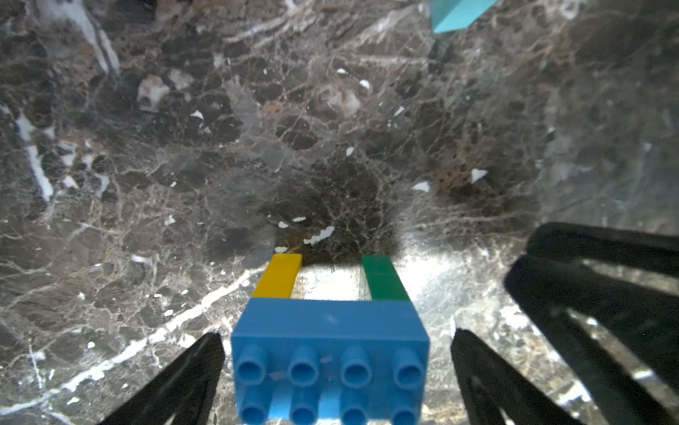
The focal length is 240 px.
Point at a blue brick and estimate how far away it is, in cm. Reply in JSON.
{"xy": [331, 323], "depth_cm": 7.9}
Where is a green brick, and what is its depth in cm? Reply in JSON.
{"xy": [386, 280], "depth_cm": 10.7}
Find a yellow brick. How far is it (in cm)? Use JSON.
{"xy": [277, 275], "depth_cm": 10.8}
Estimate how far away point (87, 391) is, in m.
0.151
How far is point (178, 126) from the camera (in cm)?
11.6
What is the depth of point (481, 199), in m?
0.123
